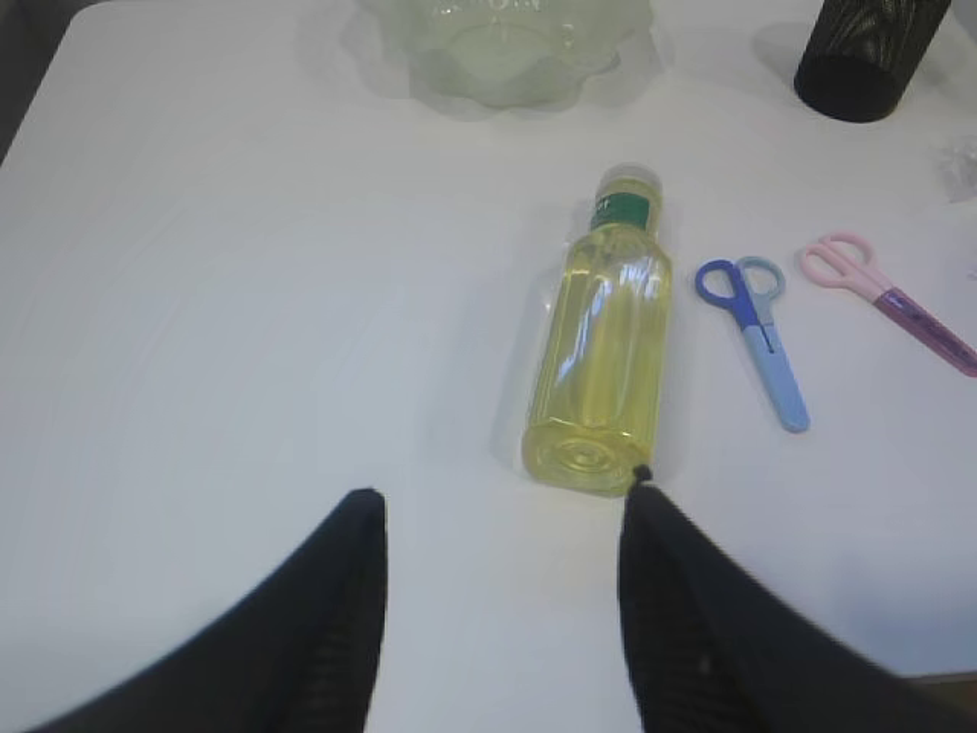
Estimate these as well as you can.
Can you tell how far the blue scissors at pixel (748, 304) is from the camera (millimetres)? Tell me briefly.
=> The blue scissors at pixel (748, 304) has a depth from the camera of 451 millimetres.
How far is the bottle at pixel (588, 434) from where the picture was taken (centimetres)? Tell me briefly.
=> The camera is separated from the bottle at pixel (588, 434) by 34.4 centimetres.
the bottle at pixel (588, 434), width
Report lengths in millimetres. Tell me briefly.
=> A gripper closing on the bottle at pixel (588, 434) needs an opening of about 58 millimetres.
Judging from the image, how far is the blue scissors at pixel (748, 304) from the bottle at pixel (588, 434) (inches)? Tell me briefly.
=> Straight-line distance, the blue scissors at pixel (748, 304) to the bottle at pixel (588, 434): 6.5 inches.
